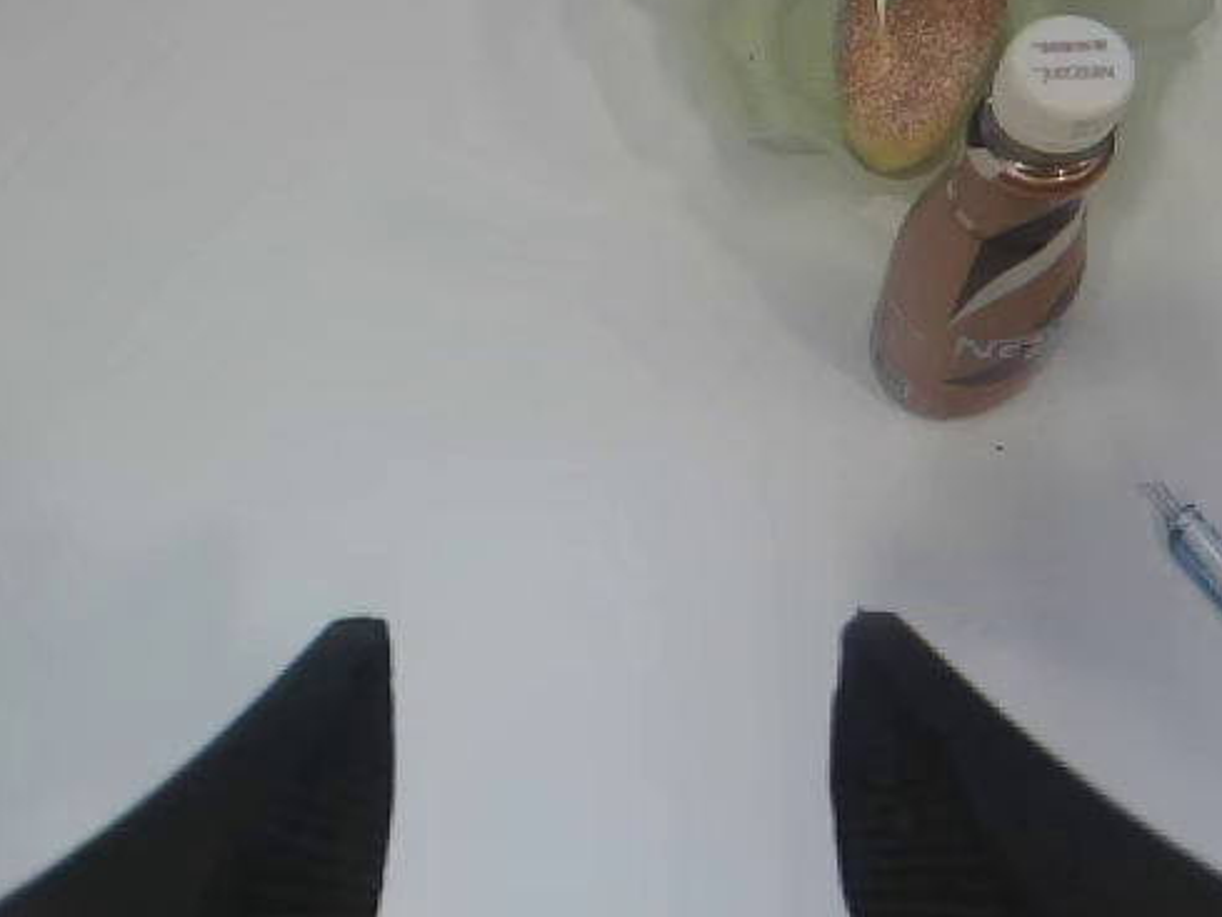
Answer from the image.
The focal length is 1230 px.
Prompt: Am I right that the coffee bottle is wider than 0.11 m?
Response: No

